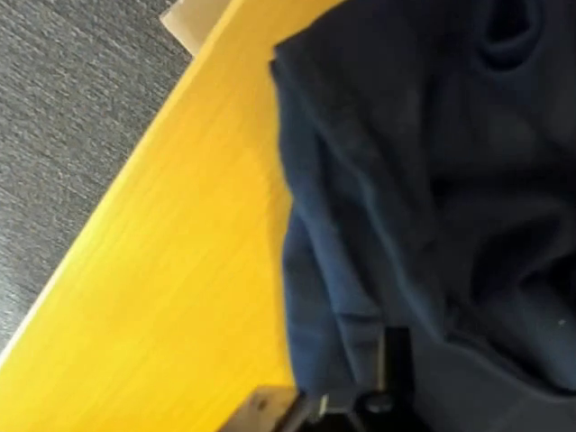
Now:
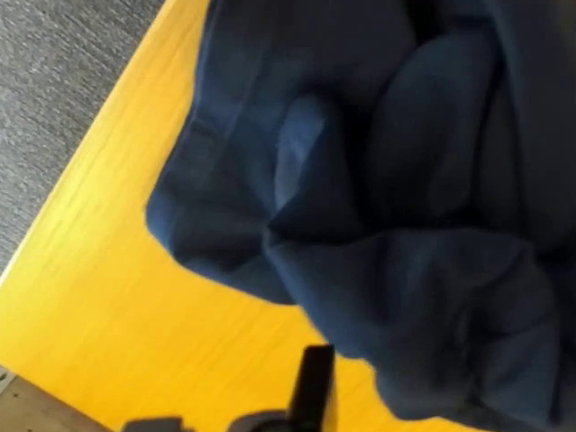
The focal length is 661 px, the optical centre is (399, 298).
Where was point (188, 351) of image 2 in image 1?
[193, 413]
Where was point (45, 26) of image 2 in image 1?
out of view
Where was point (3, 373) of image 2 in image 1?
out of view
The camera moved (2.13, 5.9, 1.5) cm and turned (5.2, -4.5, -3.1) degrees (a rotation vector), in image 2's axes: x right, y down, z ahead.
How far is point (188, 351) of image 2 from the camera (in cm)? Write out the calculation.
Match in image 1: (193, 413)
Lens distortion: small
Corrected for the turn = (193, 413) rotated by (-5.2, 4.5, 3.1) degrees = (238, 463)
Shift in y = 463 − 351 = 112 px
Pixels from centre = 463 − 298 = 165 px
Depth = (focal length × move down − pixels from centre × move ahead) ÷ shift = (661 × 5.9 − 165 × 1.5) ÷ 112 = (3899.9 − 247.5) ÷ 112 = 3652.4 ÷ 112 = 32.6 cm
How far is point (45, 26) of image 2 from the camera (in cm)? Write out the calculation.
Match in image 1: out of view, so can't triangulate
Depth by eye ≈ 101.6 cm
